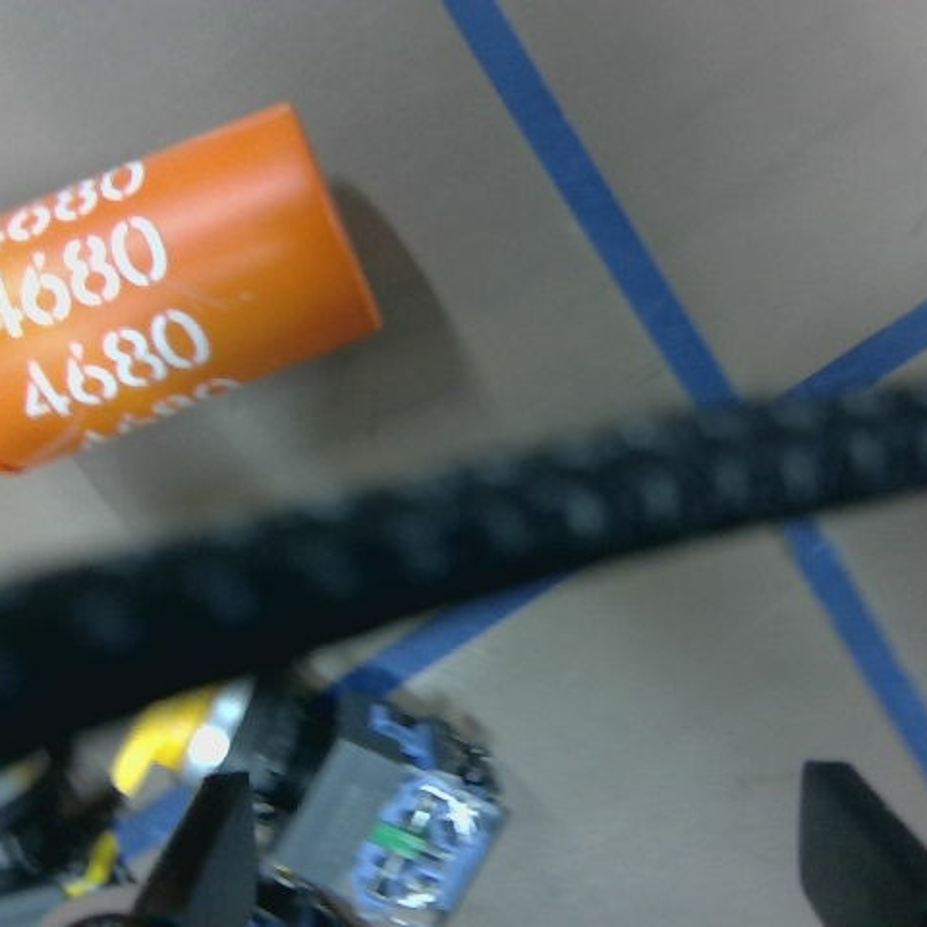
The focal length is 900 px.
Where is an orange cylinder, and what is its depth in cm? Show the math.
Pixel: (188, 271)
Endpoints: (76, 183), (169, 414)
Apparent span = sqrt((169 - 76)**2 + (414 - 183)**2) = 249 px
Actual span ~ 4.4 cm
Distance = focal length * actual span / apparent span = 900 * 4.4 / 249 = 15.9 cm
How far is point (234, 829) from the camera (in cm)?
13.4
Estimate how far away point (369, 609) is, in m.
0.21
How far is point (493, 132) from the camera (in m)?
0.20
